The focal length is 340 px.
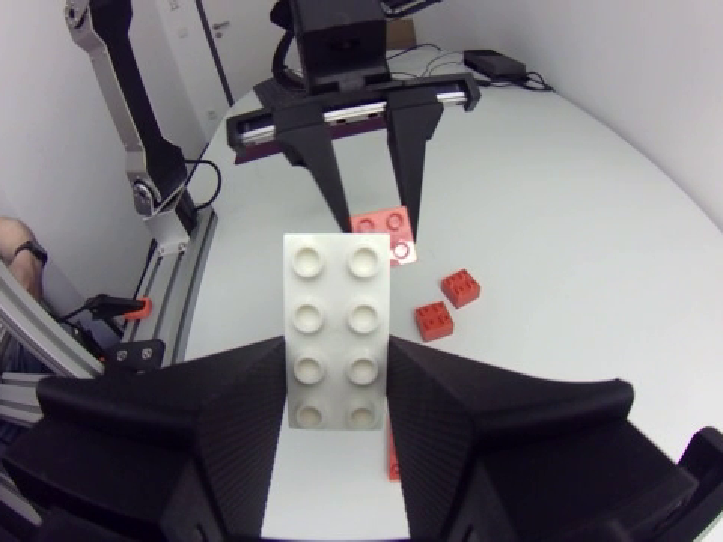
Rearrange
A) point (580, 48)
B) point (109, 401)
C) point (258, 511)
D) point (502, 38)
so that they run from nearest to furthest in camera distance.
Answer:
point (109, 401) < point (258, 511) < point (580, 48) < point (502, 38)

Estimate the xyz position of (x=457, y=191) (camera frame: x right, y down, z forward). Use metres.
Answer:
(0.148, -0.120, 0.504)

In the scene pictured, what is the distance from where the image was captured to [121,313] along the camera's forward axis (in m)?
0.357

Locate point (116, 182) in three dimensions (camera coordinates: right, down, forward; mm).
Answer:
(-1324, -466, 1471)

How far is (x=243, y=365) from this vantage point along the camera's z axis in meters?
0.069

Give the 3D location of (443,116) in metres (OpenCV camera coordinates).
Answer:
(0.190, -0.347, 0.708)

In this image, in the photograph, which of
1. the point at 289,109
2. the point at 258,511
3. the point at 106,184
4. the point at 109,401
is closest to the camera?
the point at 109,401

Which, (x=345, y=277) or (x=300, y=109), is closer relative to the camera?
(x=345, y=277)

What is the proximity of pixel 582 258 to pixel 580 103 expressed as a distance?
607 millimetres

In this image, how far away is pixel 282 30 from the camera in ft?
6.983

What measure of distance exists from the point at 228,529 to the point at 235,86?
9.834ft

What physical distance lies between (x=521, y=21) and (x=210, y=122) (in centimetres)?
260.4

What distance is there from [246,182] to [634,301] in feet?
2.197

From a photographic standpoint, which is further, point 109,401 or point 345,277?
point 345,277

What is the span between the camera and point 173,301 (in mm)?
378

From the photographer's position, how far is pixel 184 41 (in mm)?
1998

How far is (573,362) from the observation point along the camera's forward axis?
0.953 feet

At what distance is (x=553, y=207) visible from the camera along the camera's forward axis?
1.476 feet

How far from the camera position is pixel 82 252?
120.4cm

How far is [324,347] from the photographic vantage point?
0.345 ft

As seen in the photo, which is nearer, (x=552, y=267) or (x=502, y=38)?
(x=552, y=267)

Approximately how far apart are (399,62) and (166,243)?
1104 millimetres

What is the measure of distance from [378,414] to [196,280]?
405 mm
